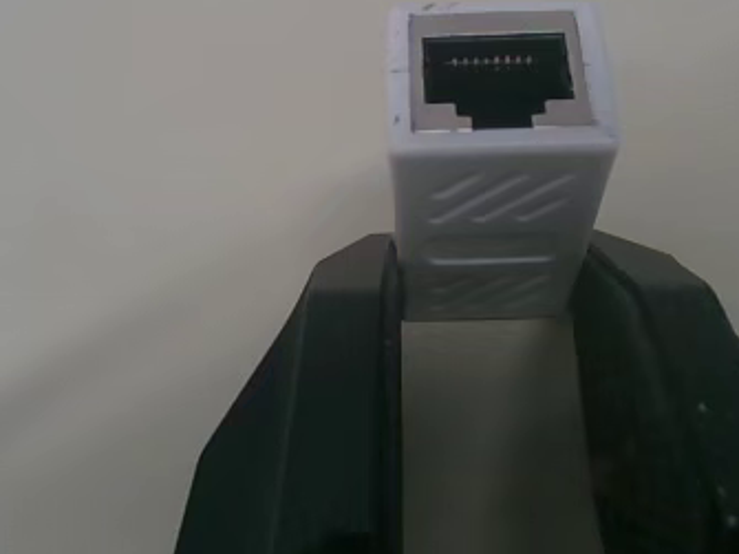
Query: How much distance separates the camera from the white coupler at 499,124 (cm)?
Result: 7.6 cm
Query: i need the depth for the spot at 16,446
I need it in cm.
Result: 10.2 cm
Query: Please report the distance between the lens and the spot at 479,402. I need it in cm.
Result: 9.8 cm
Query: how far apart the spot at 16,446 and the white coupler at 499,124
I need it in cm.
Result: 6.6 cm
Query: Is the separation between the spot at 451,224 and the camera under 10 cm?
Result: yep
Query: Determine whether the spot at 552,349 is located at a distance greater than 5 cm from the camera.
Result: yep
